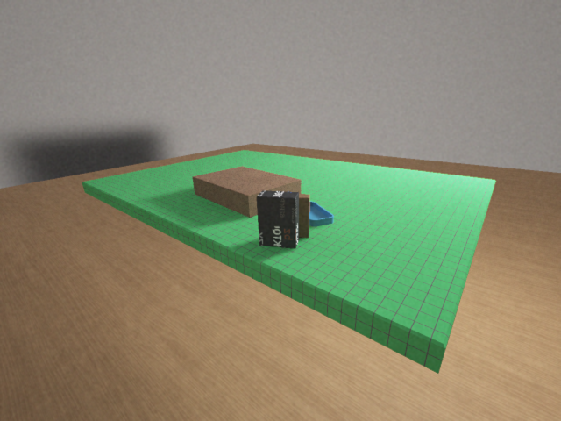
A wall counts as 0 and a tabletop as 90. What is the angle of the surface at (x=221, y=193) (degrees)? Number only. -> 0
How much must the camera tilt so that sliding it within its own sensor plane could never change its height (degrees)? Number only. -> 68
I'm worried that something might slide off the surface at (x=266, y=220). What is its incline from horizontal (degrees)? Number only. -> 90
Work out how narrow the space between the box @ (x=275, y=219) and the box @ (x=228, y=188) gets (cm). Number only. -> 7.3
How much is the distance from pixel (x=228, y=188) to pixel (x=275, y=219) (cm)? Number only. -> 16.0
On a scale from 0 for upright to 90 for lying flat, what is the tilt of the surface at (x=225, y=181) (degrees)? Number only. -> 90
